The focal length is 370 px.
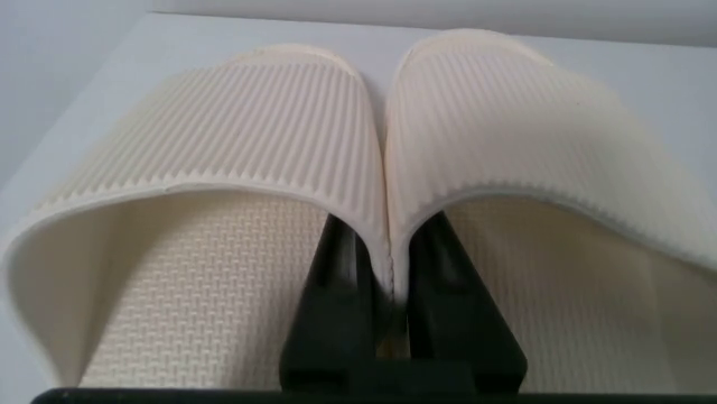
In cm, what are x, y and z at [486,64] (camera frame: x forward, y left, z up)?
(15.5, -5.5, 5.6)

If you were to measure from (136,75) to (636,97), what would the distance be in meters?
0.293

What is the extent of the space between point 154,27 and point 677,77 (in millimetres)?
326

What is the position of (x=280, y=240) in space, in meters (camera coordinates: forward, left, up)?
(0.132, 0.027, -0.015)

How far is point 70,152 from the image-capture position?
0.195 metres

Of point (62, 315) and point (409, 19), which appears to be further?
point (409, 19)

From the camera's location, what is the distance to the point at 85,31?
0.276 meters

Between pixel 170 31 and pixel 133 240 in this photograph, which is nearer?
pixel 133 240

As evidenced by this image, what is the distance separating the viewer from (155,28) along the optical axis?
9.79 inches

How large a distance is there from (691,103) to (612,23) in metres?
0.064

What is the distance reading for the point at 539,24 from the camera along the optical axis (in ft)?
0.743

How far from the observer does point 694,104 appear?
7.83 inches

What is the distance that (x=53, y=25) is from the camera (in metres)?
0.277

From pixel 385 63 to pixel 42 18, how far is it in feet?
0.853

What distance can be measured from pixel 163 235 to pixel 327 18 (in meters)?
0.179

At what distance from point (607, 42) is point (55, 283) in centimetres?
29.9

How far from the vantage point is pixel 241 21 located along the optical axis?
250 mm

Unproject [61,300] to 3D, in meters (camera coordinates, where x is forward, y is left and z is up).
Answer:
(0.113, 0.090, -0.031)

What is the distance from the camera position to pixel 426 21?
0.235 metres

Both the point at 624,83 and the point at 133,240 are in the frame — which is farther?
the point at 624,83

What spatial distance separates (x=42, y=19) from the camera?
0.275 meters
